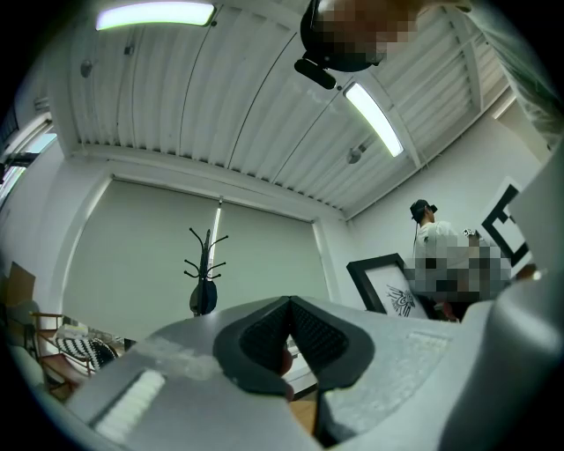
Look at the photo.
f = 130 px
How far is the surface at <224, 152> from where the picture was taken, in m?
About 1.5 metres.

Seen from the camera, which is farther off, the surface at <222, 114> or the surface at <256, 179>?
The surface at <256, 179> lies farther out.

Estimate how far the surface at <222, 114> lies from the surface at <259, 201> in the physical scene. (in m)
~1.3 metres

